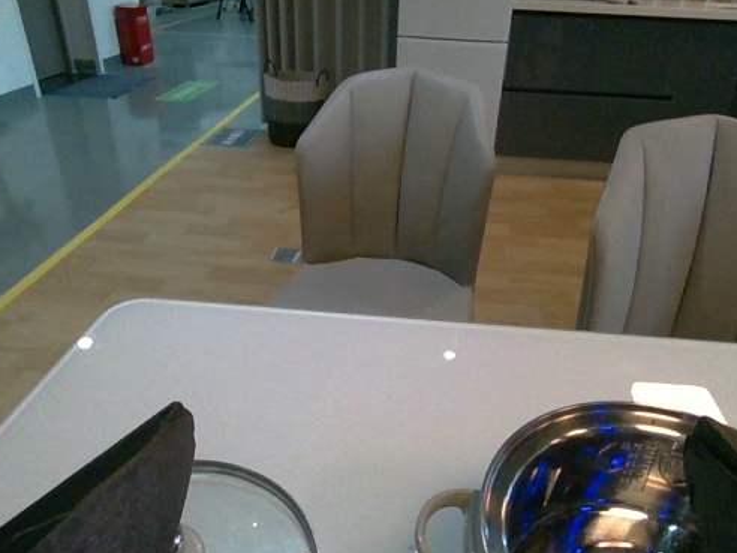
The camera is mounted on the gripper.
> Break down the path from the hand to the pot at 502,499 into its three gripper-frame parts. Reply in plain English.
Expressed in the hand's own frame, the displacement to the pot at 502,499 is 2.6in to the right, 8.7in down and 7.2in forward.
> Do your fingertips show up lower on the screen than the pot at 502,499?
No.
